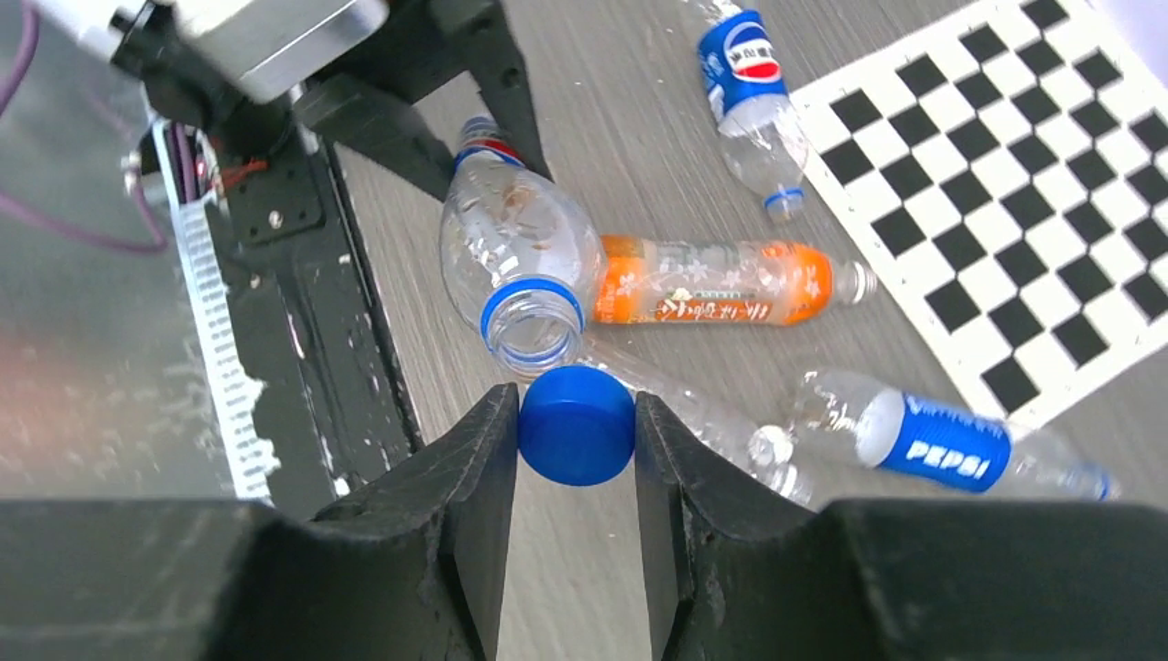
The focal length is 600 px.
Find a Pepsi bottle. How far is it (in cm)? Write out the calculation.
Position in the image: (760, 131)
Edge pixels: (714, 116), (787, 92)
Apparent span = √((787 − 714)² + (116 − 92)²) = 77 px
Actual span ≈ 6.0 cm
Distance from the camera = focal length × actual span / apparent span = 600 × 6.0 / 77 = 46.8 cm
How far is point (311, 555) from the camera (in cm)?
4.5
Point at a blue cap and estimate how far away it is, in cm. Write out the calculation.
Position in the image: (577, 413)
Edge pixels: (576, 365), (576, 485)
Apparent span = 485 − 365 = 120 px
Actual span ≈ 3.1 cm
Distance from the camera = focal length × actual span / apparent span = 600 × 3.1 / 120 = 15.5 cm
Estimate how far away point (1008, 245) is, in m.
0.493
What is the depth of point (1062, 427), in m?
0.456
